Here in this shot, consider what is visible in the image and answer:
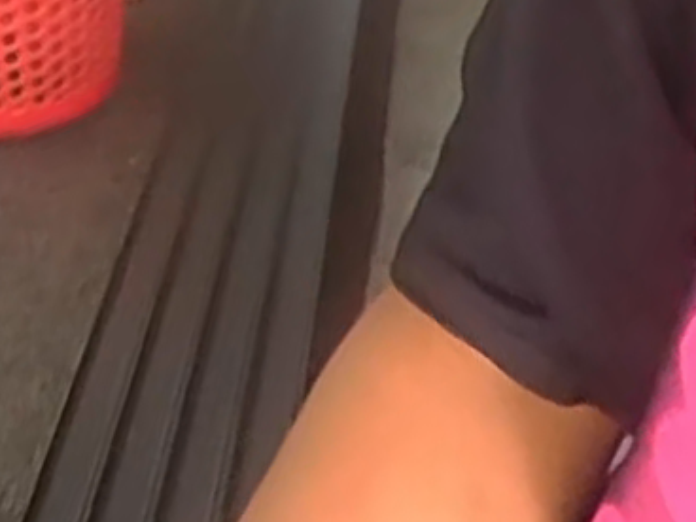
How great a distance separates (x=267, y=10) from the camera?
1.000 metres

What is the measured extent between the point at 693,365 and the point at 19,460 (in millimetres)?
380

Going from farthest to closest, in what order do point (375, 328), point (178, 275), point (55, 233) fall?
point (55, 233) → point (178, 275) → point (375, 328)

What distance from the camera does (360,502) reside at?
13.66 inches

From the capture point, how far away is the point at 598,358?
0.347m

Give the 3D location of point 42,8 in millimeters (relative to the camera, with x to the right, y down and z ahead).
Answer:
(-180, -149, 683)

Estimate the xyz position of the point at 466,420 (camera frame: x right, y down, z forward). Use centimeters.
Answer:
(3.5, 4.7, 35.7)

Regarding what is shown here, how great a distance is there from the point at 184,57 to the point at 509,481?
61.9 cm

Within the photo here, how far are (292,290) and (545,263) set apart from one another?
0.314 m

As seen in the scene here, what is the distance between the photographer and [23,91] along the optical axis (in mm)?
717

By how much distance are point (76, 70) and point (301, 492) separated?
45.1 centimetres

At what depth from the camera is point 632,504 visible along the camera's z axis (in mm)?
296

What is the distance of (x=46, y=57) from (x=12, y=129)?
0.180 ft

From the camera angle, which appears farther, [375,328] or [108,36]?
[108,36]

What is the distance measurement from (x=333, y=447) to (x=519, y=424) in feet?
0.182

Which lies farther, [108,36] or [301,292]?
[108,36]

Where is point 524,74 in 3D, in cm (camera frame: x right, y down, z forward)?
(4.7, -5.0, 32.5)

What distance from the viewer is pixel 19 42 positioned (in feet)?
2.268

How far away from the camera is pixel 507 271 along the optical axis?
35.6cm

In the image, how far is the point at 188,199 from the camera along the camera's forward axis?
68.9 centimetres

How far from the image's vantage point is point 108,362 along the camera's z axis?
1.873 ft

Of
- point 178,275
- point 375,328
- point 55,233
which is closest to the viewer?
point 375,328
